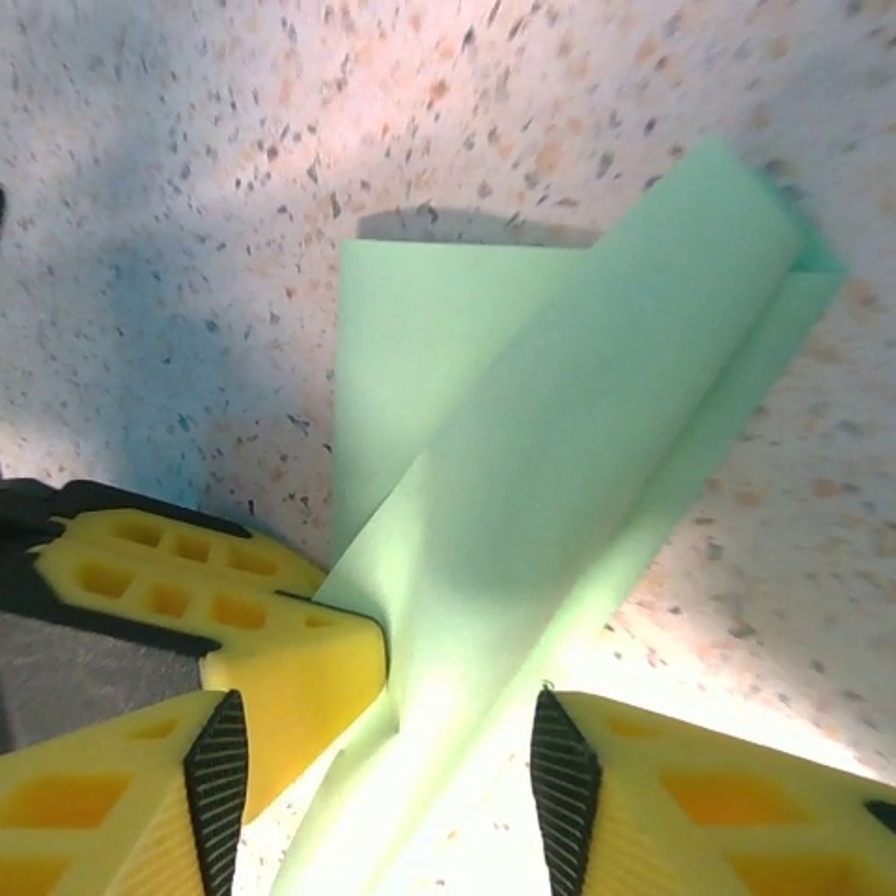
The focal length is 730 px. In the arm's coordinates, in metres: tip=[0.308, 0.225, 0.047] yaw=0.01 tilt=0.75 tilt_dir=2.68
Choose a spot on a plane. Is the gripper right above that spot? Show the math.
Plane: at (562, 448)
Going straight down, the gripper lands at: (520, 644)
Gap right in the picture: about 0.007 m
Gap up in the picture: about 0.032 m
Picture right, in the arm's axes = (cos(yaw), sin(yaw)) = (cos(0.01), sin(0.01)) = (1.000, 0.010)
Picture up, in the arm's axes = (-sin(yaw), cos(yaw)) = (-0.010, 1.000)
Move = gap right * picture right + gap up * picture up = 0.007 * (1.000, 0.010) + 0.032 * (-0.010, 1.000) = (0.007, 0.032) m
Goal = tip + move = (0.308, 0.225) + (0.007, 0.032) = (0.315, 0.257) m
Distance to move = sqrt(0.007^2 + 0.032^2) = 0.033 m
Lined up (within 0.02 m)? 0.033 >= 0.02, so no
